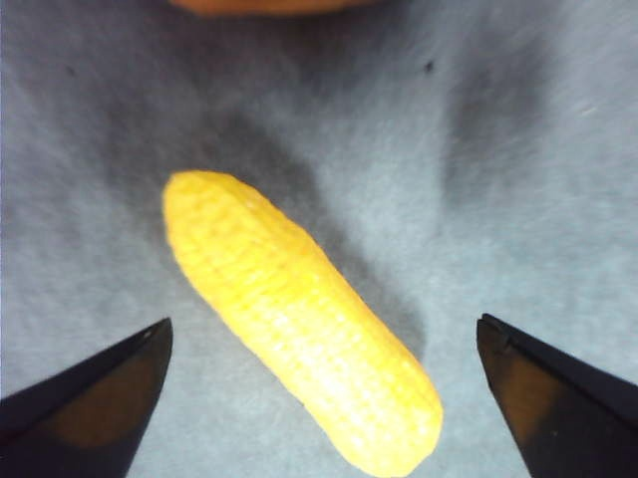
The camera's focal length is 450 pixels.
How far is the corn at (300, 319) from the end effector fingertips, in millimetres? 12 mm
